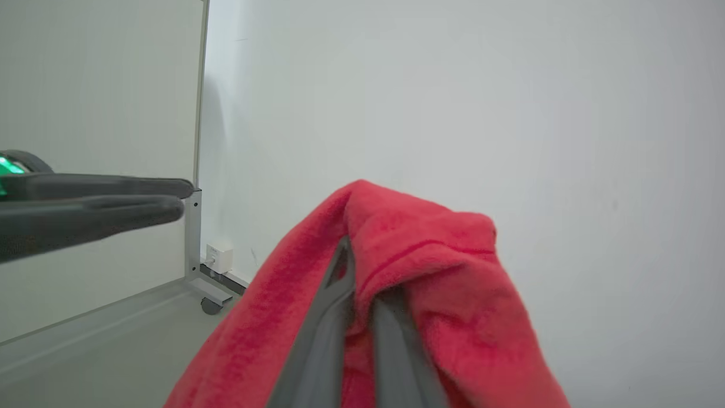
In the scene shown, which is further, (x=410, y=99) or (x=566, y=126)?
(x=410, y=99)

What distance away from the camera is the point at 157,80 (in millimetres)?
707

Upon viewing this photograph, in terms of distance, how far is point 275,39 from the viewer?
0.846 m

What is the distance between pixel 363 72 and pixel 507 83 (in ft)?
1.094

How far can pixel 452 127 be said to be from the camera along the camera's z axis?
2.075 ft

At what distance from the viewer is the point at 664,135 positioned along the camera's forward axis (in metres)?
0.456

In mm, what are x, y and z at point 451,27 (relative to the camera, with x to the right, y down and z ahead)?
(185, -367, 614)

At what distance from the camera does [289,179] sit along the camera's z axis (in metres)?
0.880

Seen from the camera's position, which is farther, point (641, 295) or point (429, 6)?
point (429, 6)

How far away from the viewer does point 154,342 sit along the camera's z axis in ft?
2.487

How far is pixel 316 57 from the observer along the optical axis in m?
0.786

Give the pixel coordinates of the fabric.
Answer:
[435,254]

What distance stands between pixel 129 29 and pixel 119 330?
0.758 m

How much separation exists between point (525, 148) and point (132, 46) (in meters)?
0.875

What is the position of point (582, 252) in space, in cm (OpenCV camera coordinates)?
(42.1, 9.3, 53.0)

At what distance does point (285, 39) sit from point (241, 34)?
0.184m

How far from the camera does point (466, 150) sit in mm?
622
